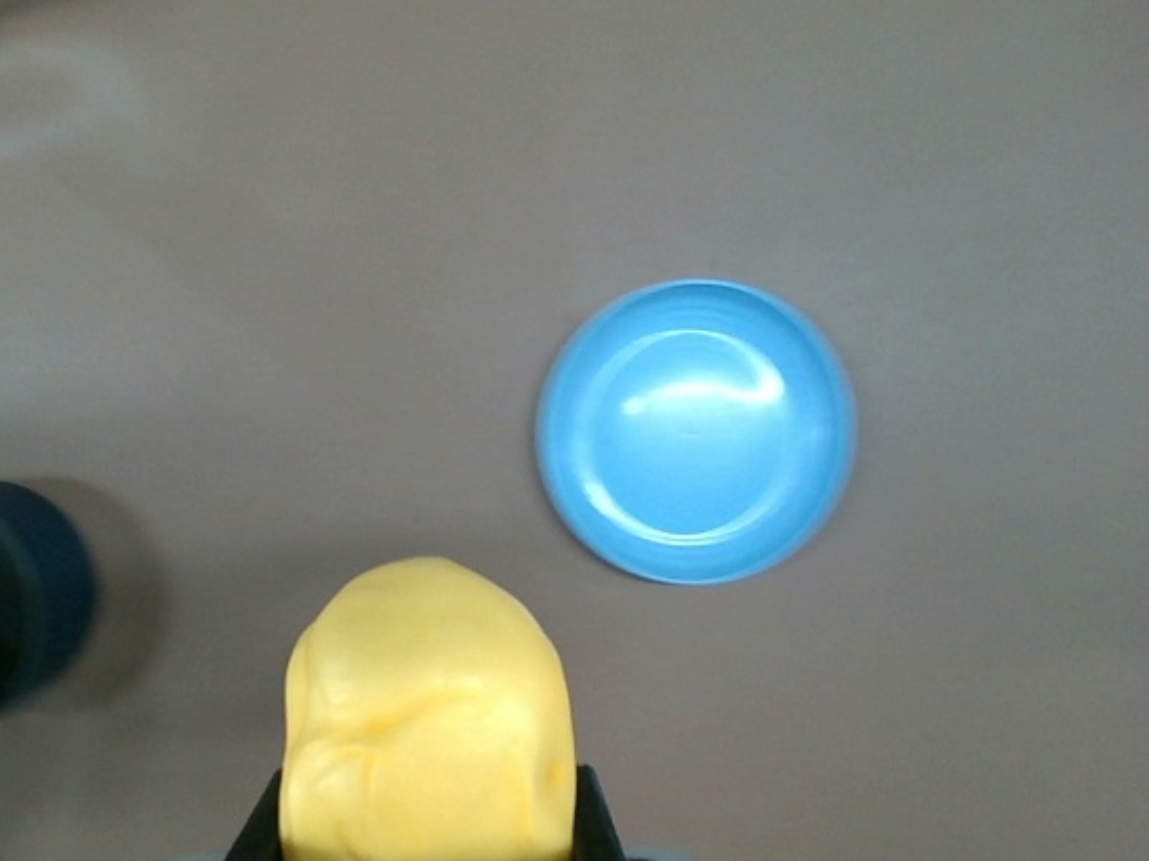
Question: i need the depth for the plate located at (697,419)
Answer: It's roughly 54.6 centimetres from the lens.

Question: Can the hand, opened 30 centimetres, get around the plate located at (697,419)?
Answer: Yes

